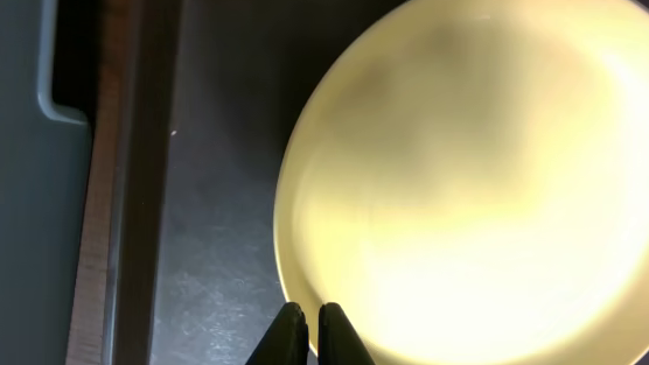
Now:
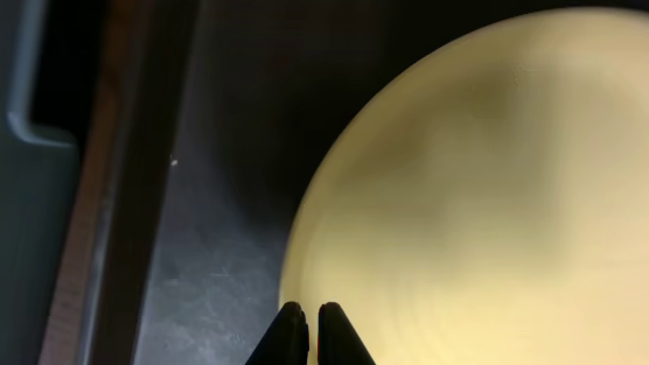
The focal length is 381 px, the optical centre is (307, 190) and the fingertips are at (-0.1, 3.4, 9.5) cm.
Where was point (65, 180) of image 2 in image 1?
[81, 154]
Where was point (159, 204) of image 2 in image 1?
[163, 170]
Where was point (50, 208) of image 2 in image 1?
[71, 180]
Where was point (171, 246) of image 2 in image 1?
[177, 206]
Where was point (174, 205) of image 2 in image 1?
[177, 169]
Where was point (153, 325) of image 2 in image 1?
[167, 278]
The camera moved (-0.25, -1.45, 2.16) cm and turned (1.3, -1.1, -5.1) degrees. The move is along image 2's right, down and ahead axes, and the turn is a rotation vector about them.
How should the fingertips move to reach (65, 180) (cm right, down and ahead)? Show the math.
In image 1: (81, 154)
Lens distortion: small
With the camera's turn undone = (81, 154) rotated by (-1.3, 1.1, 5.1) degrees = (95, 144)
Shift in y = 144 - 180 = -36 px
Pixels from centre = 144 - 190 = -46 px
Depth = (focal length * move down - pixels from centre * move ahead) / shift = (381 * (-1.45) - (-46) * 2.16) / (-36) = (-552.45 - (-99.36)) / (-36) = -453.09 / (-36) = 12.6 cm
Right of the camera = (x - centre x) * depth / focal length = (65 - 307) * 12.6 / 381 = -8.0 cm
Down from the camera = (y - centre y) * depth / focal length = (180 - 190) * 12.6 / 381 = -0.3 cm
Offset = (right, down, depth) - fingertips = (-8.0, -0.3, 12.6) - (-0.1, 3.4, 9.5) = (-7.9, -3.7, 3.1) cm
Between the fingers? no
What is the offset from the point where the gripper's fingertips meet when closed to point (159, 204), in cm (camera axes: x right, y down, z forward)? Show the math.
In image 1: (163, 170)
Lens distortion: small
With the camera's turn undone = (163, 170) rotated by (-1.3, 1.1, 5.1) degrees = (173, 166)
Shift in y = 166 - 204 = -38 px
Pixels from centre = 166 - 190 = -24 px
Depth = (focal length * move down - pixels from centre * move ahead) / shift = (381 * (-1.45) - (-24) * 2.16) / (-38) = (-552.45 - (-51.84)) / (-38) = -500.61 / (-38) = 13.2 cm
Right of the camera = (x - centre x) * depth / focal length = (159 - 307) * 13.2 / 381 = -5.1 cm
Down from the camera = (y - centre y) * depth / focal length = (204 - 190) * 13.2 / 381 = 0.5 cm
Offset = (right, down, depth) - fingertips = (-5.1, 0.5, 13.2) - (-0.1, 3.4, 9.5) = (-5.0, -2.9, 3.7) cm
Between the fingers? no
